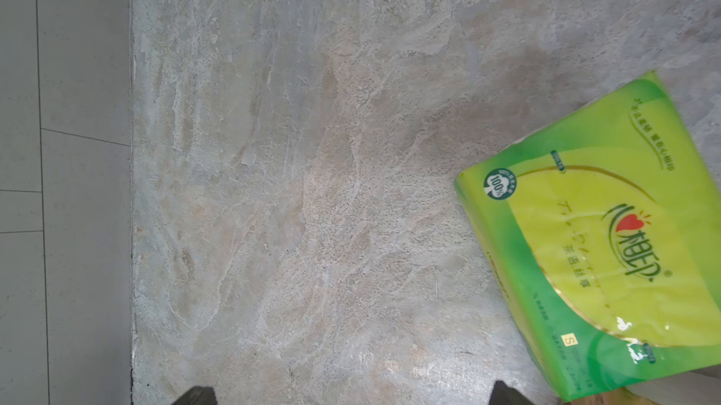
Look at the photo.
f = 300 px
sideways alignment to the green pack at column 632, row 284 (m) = 0.131 right
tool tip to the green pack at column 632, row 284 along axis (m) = 0.052
